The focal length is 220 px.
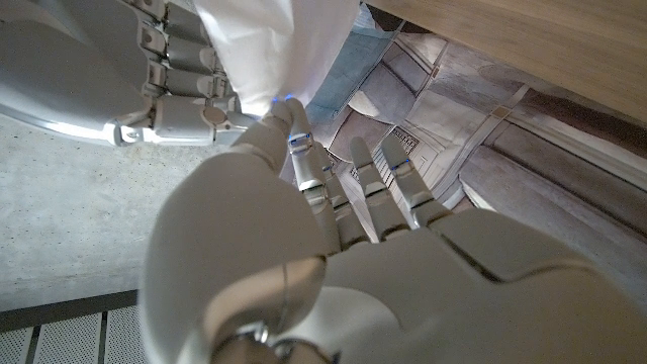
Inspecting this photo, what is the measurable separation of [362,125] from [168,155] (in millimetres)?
694

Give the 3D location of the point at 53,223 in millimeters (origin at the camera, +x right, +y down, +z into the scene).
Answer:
(-920, 115, 780)

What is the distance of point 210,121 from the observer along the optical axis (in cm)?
12.7

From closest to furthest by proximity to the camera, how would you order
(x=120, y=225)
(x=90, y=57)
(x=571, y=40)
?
(x=90, y=57) → (x=571, y=40) → (x=120, y=225)

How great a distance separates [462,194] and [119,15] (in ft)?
1.81

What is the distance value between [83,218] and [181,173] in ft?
1.18

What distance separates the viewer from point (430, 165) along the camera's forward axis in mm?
525

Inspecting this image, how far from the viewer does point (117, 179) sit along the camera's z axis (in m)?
0.79

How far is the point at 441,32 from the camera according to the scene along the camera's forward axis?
0.52 m

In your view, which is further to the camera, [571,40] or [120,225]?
[120,225]

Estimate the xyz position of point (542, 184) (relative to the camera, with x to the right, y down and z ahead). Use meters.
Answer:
(0.374, -0.005, 0.376)

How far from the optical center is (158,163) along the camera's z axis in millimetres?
817

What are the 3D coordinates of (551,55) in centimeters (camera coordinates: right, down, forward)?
(33.8, -17.7, 32.7)

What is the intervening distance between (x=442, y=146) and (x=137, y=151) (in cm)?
92.4

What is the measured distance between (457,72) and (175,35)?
567 millimetres

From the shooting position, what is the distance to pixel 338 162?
769 mm

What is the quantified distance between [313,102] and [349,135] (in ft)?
0.75

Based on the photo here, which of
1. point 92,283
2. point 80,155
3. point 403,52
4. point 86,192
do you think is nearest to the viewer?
point 403,52

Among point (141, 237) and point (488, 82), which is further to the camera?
point (141, 237)

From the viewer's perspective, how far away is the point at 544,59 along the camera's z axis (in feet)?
1.14

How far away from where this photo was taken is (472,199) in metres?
0.46

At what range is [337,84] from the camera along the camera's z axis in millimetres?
784

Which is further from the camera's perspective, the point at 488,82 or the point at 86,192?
the point at 86,192
